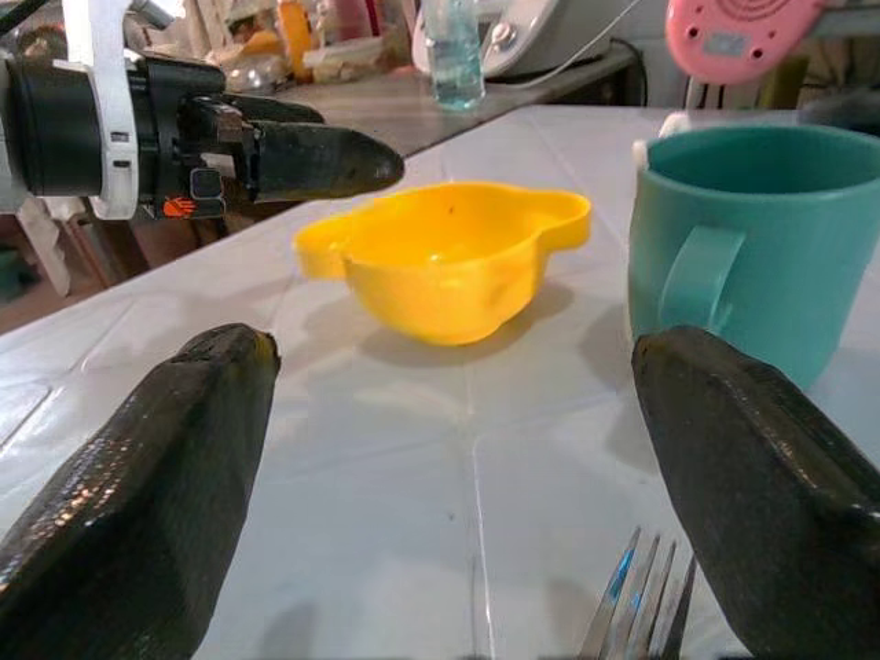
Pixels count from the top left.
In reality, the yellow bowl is 11.6cm wide.
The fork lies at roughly 15.3cm from the camera.
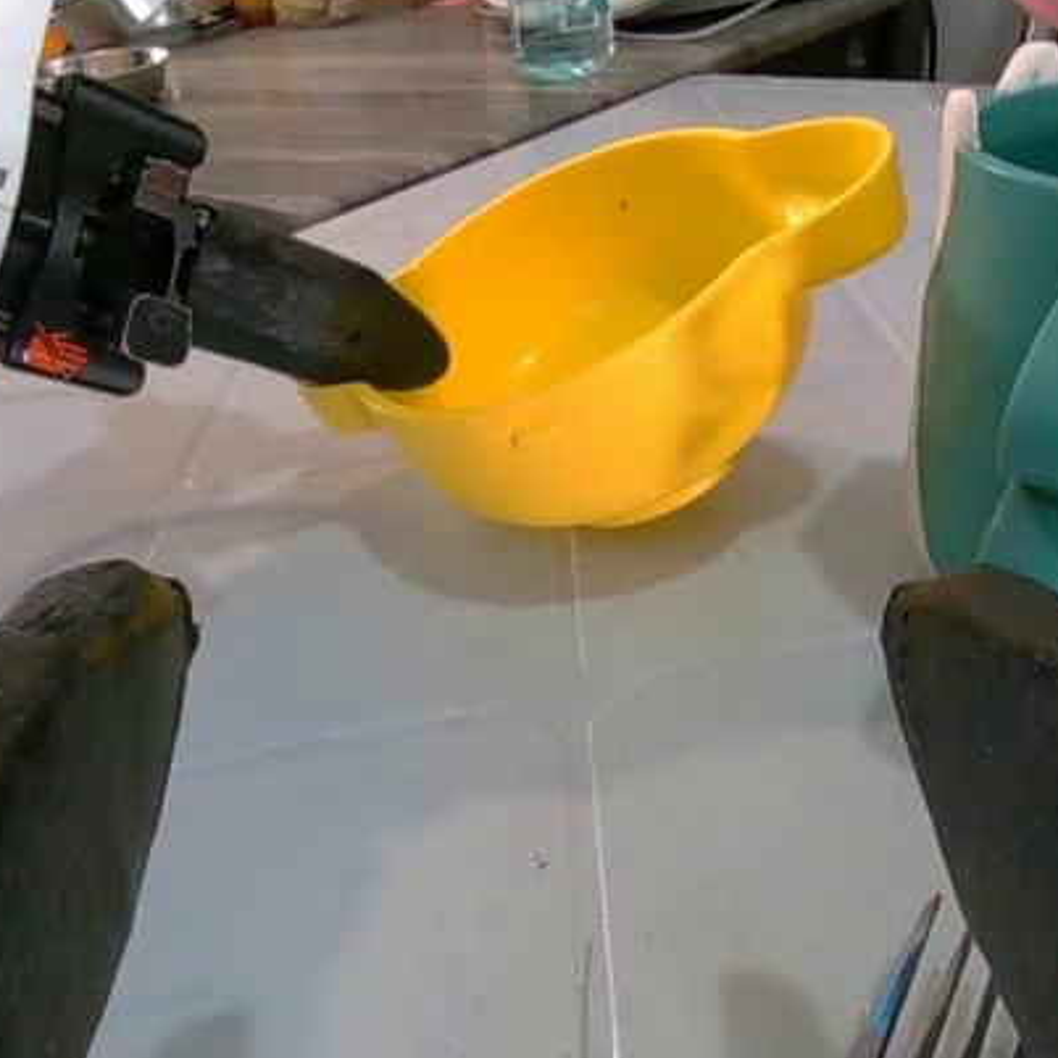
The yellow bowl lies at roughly 29.8cm from the camera.
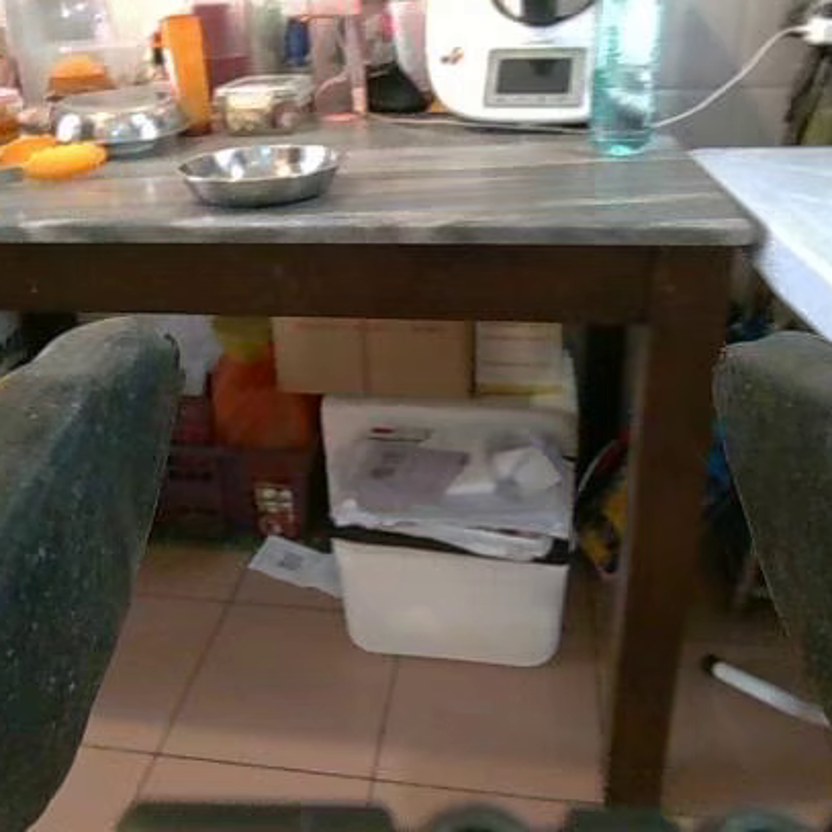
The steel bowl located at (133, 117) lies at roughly 98.1cm from the camera.
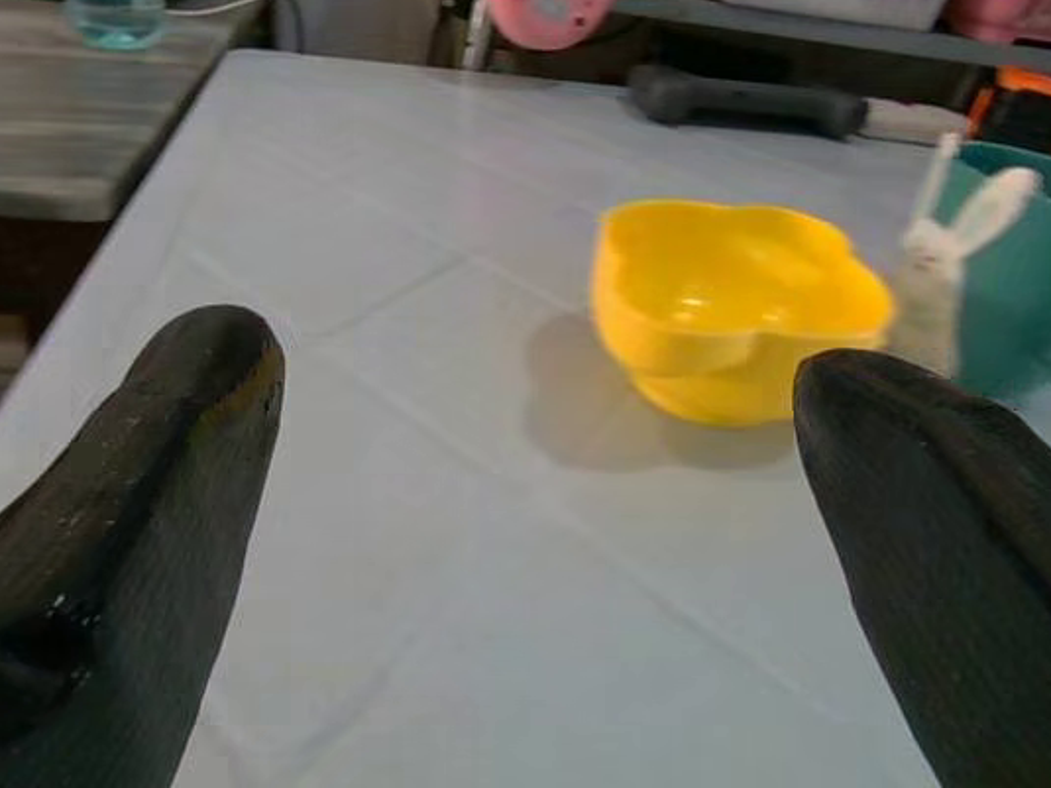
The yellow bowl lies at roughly 34.4cm from the camera.
